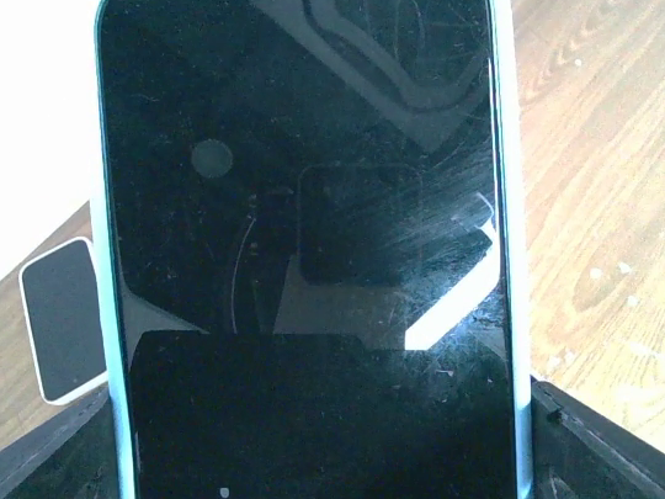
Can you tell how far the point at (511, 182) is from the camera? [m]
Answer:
Roughly 0.084 metres.
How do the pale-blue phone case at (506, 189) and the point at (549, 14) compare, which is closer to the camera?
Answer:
The pale-blue phone case at (506, 189).
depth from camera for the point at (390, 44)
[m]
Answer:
Roughly 0.084 metres.
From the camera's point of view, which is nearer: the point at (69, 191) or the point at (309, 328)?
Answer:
The point at (309, 328).
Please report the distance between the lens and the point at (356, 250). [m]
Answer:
Roughly 0.085 metres.
